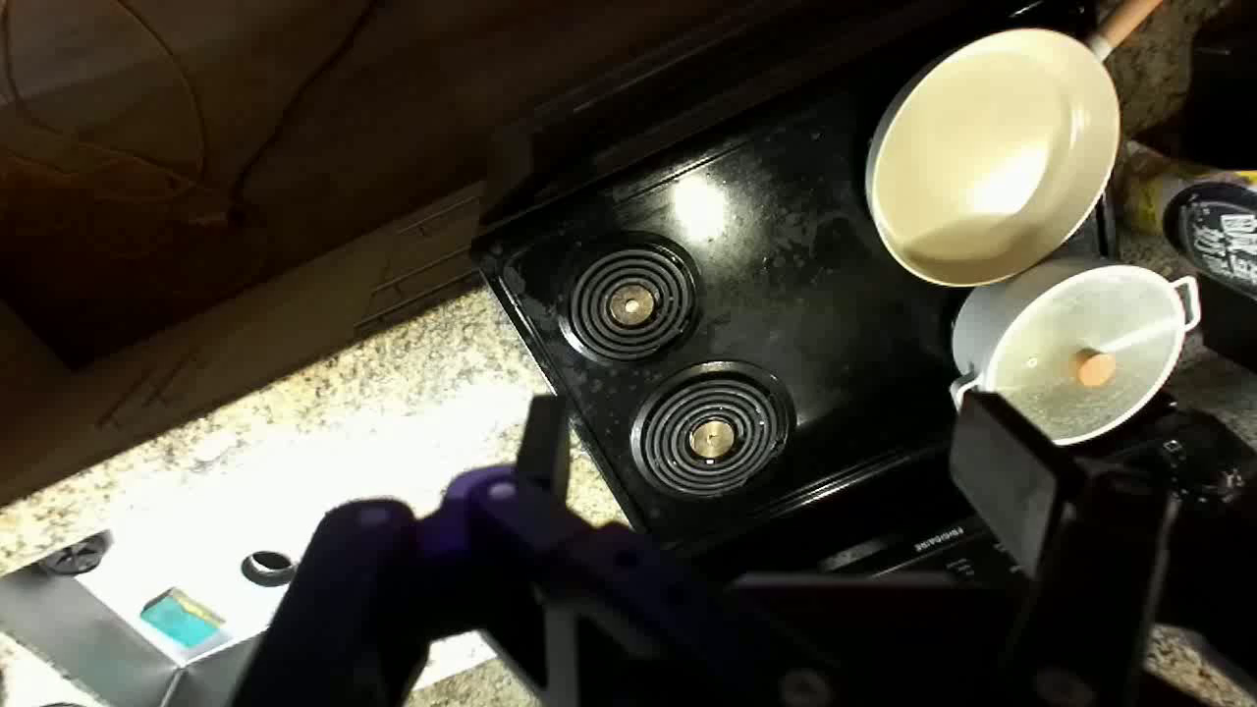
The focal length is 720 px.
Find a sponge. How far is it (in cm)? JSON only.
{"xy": [181, 619], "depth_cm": 125.6}
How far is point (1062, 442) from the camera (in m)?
0.92
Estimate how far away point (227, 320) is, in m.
1.46
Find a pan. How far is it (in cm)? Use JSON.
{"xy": [982, 127], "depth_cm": 83.6}
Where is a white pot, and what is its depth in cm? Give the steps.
Pixel: (977, 319)
Endpoints: (955, 326), (1171, 370)
Apparent span = sqrt((1171 - 955)**2 + (370 - 326)**2) = 220 px
Real span ~ 26.4 cm
Distance from the camera = focal length * real span / apparent span = 720 * 26.4 / 220 = 86.4 cm
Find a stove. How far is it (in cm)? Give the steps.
Pixel: (834, 324)
Endpoints: (767, 98), (964, 538)
Apparent span = sqrt((964 - 767)**2 + (538 - 98)**2) = 482 px
Real span ~ 60.5 cm
Distance from the camera = focal length * real span / apparent span = 720 * 60.5 / 482 = 90.4 cm
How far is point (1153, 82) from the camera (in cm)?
88.3
